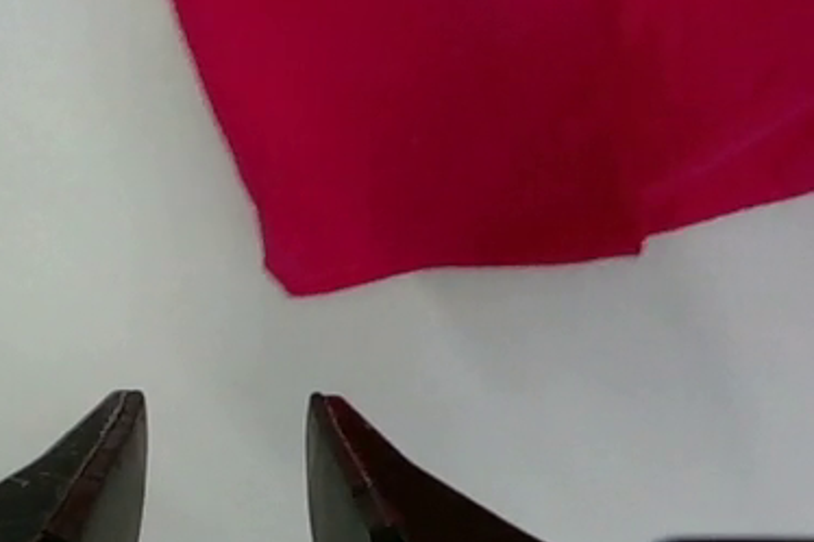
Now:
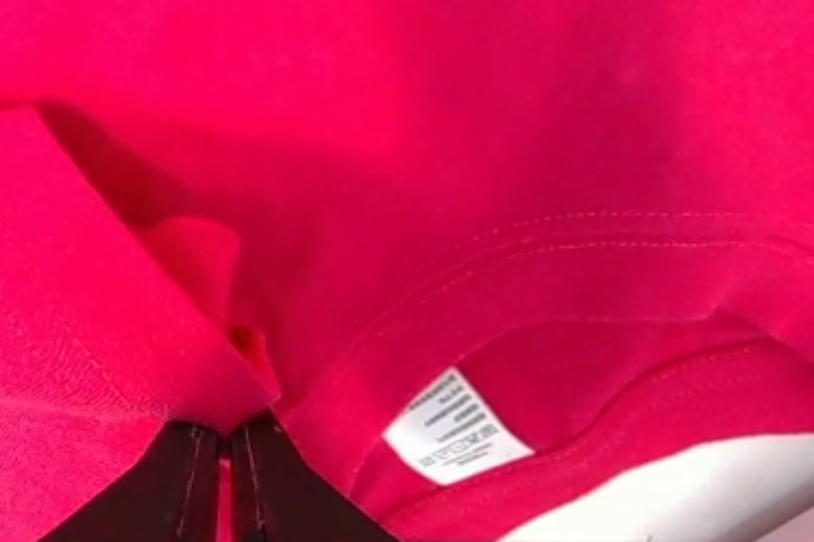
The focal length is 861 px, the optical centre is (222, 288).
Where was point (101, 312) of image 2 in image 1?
out of view
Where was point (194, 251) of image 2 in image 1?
out of view
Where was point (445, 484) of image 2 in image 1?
out of view
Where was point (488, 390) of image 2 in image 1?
out of view
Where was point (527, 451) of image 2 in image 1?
out of view
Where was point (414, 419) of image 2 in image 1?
out of view
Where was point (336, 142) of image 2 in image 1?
out of view
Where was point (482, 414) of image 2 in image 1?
out of view
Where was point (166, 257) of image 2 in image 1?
out of view
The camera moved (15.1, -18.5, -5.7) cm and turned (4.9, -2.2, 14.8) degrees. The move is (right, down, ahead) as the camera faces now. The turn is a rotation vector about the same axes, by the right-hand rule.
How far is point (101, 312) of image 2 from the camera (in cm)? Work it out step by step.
Match in image 1: out of view, so can't triangulate
Estimated depth ≈ 15.7 cm
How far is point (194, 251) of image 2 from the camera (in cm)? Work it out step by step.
Match in image 1: out of view, so can't triangulate
Estimated depth ≈ 17.1 cm
